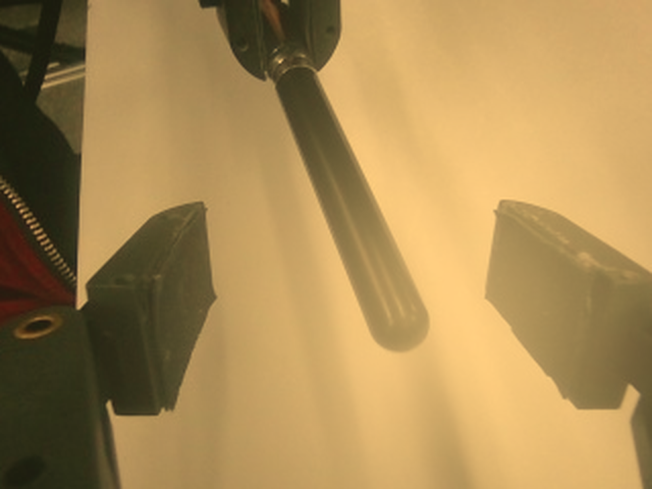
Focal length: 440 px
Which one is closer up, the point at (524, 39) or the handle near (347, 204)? The handle near (347, 204)
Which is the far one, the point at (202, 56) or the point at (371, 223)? The point at (202, 56)
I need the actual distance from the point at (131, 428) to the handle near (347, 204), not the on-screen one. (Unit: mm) About 123 mm
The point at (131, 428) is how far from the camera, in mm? About 156 mm
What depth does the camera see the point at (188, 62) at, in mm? About 225 mm
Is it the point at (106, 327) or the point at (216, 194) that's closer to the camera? The point at (106, 327)
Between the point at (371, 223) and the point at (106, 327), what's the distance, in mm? About 51 mm
